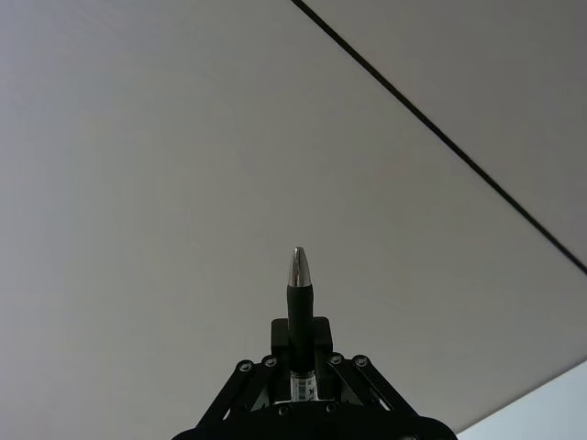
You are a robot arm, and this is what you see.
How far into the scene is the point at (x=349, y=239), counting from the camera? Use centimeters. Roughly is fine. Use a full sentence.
From the lens, the point at (x=349, y=239) is about 30 centimeters away.

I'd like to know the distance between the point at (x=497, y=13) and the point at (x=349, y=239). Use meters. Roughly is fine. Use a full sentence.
A straight line from the point at (x=497, y=13) to the point at (x=349, y=239) would be 0.18 meters long.

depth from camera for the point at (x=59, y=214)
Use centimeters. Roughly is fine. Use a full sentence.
In camera coordinates, the point at (x=59, y=214) has a depth of 32 centimeters.

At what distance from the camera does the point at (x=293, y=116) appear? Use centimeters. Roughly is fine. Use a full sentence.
The camera sees the point at (x=293, y=116) at a depth of 27 centimeters.

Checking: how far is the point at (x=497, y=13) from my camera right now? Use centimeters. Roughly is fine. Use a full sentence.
The distance between the lens and the point at (x=497, y=13) is 23 centimeters.

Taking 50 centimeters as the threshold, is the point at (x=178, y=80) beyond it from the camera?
No

